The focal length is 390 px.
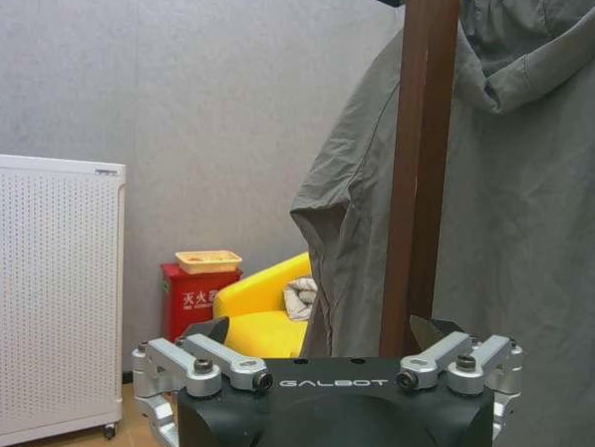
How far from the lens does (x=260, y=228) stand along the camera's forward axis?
2.18m

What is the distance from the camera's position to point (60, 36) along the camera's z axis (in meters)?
1.60

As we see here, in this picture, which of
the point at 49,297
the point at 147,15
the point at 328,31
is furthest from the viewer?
the point at 328,31

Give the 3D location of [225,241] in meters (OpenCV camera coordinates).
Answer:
(-0.380, 0.098, 2.086)

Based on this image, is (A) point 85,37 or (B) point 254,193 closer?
(A) point 85,37

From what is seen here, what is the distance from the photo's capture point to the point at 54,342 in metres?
1.33

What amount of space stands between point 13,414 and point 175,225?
0.97m

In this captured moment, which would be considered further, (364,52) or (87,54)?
(364,52)

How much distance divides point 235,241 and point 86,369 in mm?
938

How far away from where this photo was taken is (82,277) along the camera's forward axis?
1.35 meters

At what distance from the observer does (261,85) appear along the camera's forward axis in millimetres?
2088

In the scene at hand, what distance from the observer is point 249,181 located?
2117 mm

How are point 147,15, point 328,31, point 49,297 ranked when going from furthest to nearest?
point 328,31
point 147,15
point 49,297

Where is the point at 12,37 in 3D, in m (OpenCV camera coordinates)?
(-1.091, -0.712, 1.522)

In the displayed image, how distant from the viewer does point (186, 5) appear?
1.84 metres

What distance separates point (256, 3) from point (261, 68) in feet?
1.02

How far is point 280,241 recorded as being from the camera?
224.4 centimetres

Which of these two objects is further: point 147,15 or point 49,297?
point 147,15

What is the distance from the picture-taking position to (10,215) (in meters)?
1.21

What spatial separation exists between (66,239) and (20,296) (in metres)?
0.22

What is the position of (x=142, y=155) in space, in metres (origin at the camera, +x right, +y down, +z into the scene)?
(-0.715, -0.314, 1.817)

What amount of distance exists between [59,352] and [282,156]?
1399 mm

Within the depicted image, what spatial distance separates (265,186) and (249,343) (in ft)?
2.90
